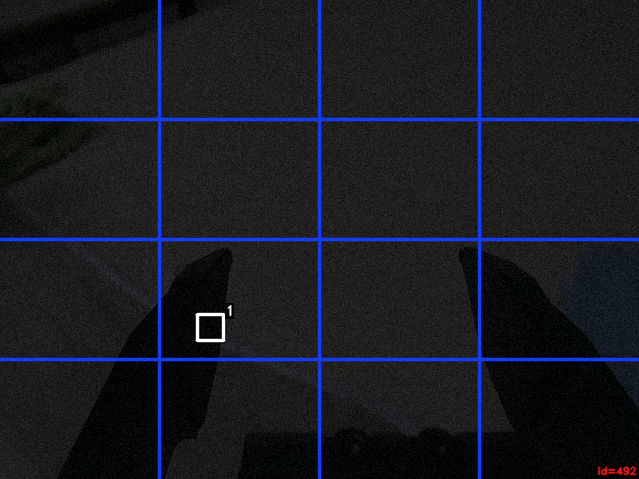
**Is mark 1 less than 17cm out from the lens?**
Yes

